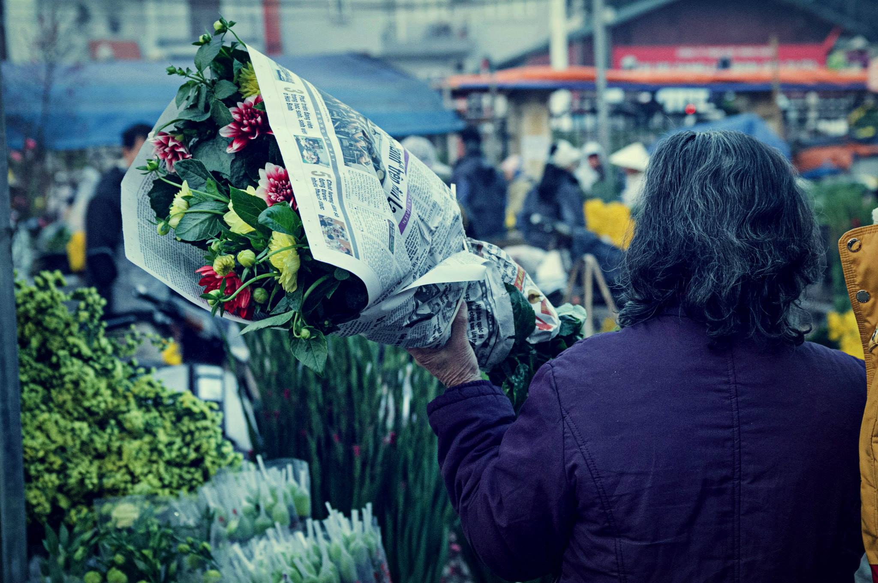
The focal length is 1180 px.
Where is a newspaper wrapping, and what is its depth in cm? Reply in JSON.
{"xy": [361, 227], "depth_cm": 153.6}
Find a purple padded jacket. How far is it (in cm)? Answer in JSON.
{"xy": [664, 461], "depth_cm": 149.7}
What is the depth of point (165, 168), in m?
1.700
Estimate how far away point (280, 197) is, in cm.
158.0
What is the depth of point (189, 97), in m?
1.681
